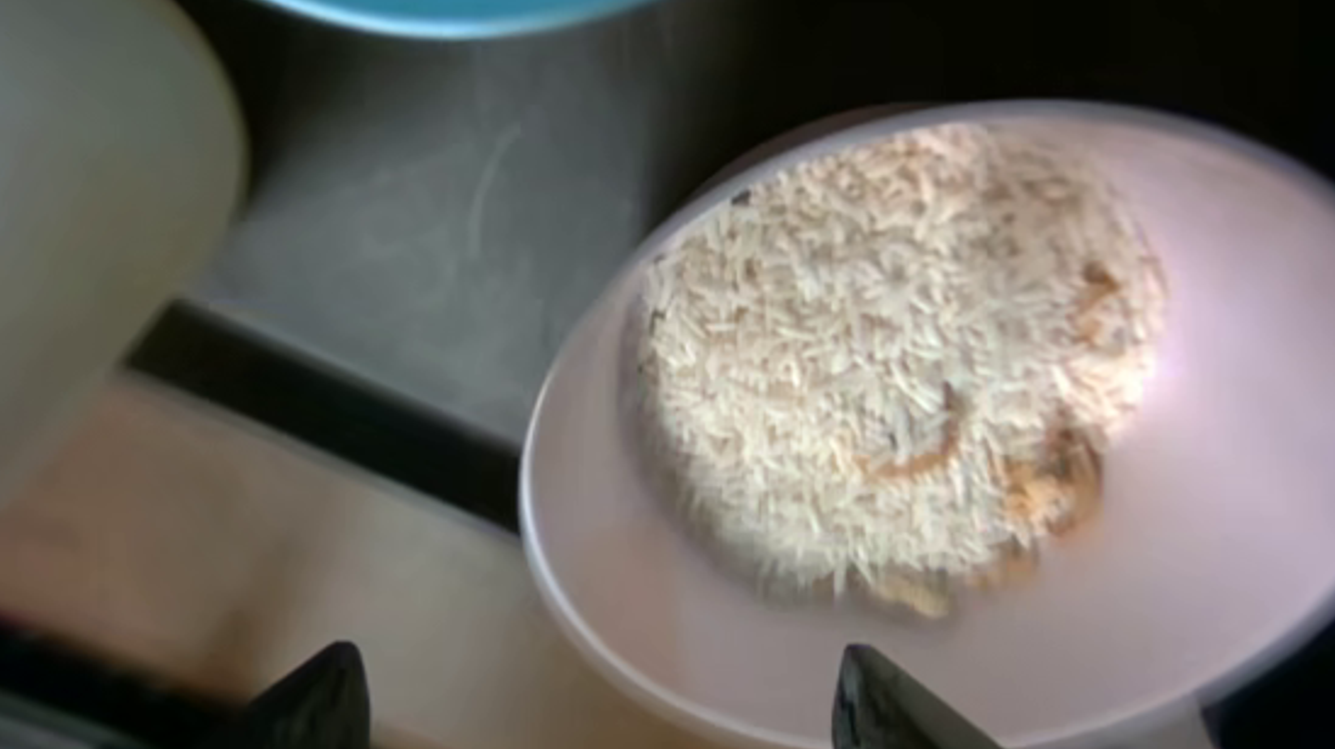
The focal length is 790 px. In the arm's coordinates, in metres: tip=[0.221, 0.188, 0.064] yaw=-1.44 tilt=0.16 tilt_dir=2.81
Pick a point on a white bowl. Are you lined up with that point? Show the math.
White bowl: at (1207, 572)
Where the gripper would land: (614, 458)
Offset right in the image ≈ 0.095 m
Offset up in the image ≈ -0.006 m
Image right, in the arm's axes = (cos(yaw), sin(yaw)) = (cos(-1.44), sin(-1.44)) = (0.130, -0.991)
Image up, in the arm's axes = (-sin(yaw), cos(yaw)) = (0.991, 0.130)
Move = offset right · image right + offset up · image up = 0.095 · (0.130, -0.991) + (-0.006) · (0.991, 0.130) = (0.006, -0.095) m
New position = tip + move = (0.221, 0.188) + (0.006, -0.095) = (0.227, 0.093) m
Distance to move = √(0.006² + (-0.095)²) = 0.095 m
Lined up (within 0.02 m)? 0.095 ≥ 0.02, so no
